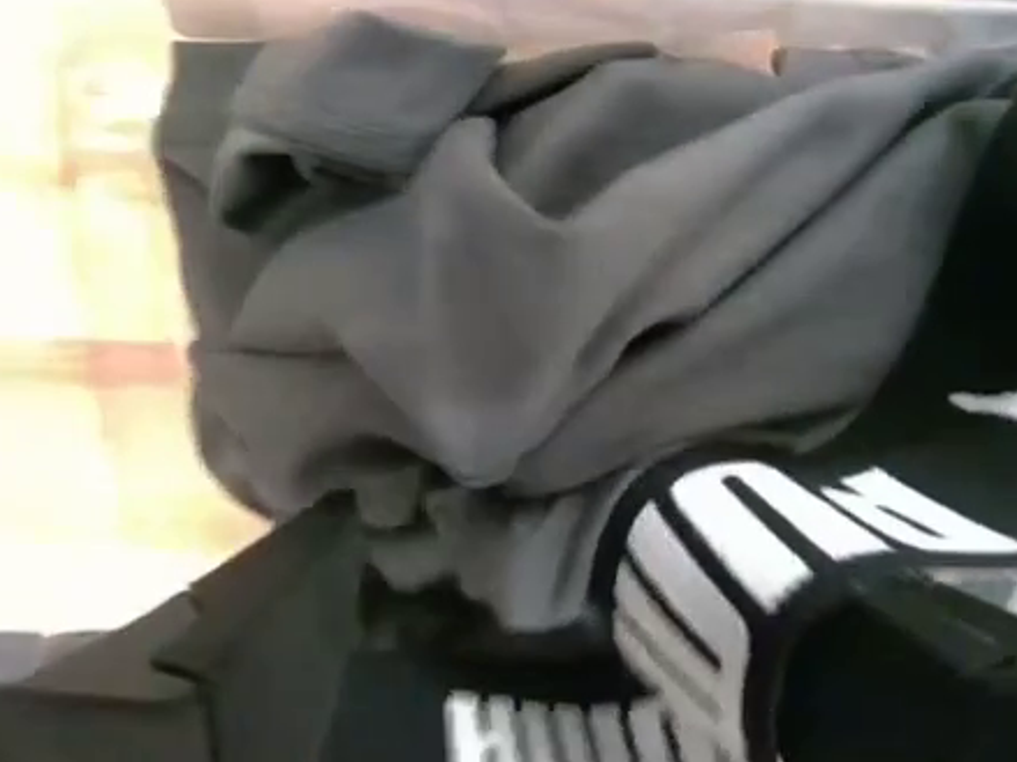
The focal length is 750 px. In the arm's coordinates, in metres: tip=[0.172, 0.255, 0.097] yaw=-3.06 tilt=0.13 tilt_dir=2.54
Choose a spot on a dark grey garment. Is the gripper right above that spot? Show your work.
Dark grey garment: at (561, 269)
Spot straight below the gripper: (513, 404)
Offset right in the picture ≈ 0.010 m
Offset up in the picture ≈ 0.023 m
Picture right, in the arm's axes = (cos(yaw), sin(yaw)) = (cos(-3.06), sin(-3.06)) = (-0.997, -0.082)
Picture up, in the arm's axes = (-sin(yaw), cos(yaw)) = (0.082, -0.997)
Move = offset right × picture right + offset up × picture up = 0.010 × (-0.997, -0.082) + 0.023 × (0.082, -0.997) = (-0.008, -0.024) m
Goal = tip + move = (0.172, 0.255) + (-0.008, -0.024) = (0.164, 0.231) m
Distance to move = √((-0.008)² + (-0.024)²) = 0.025 m
Lined up (within 0.02 m)? 0.025 ≥ 0.02, so no
